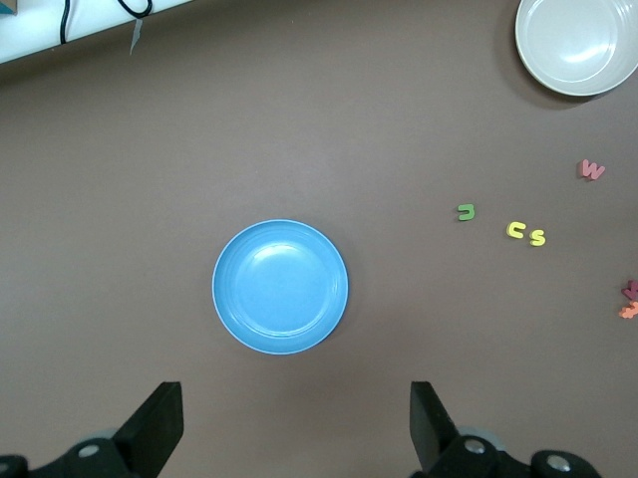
What's the blue plate's width?
Answer:
Somewhere near 199 millimeters.
What's the depth to the blue plate?
Answer:
It's roughly 580 millimeters from the lens.
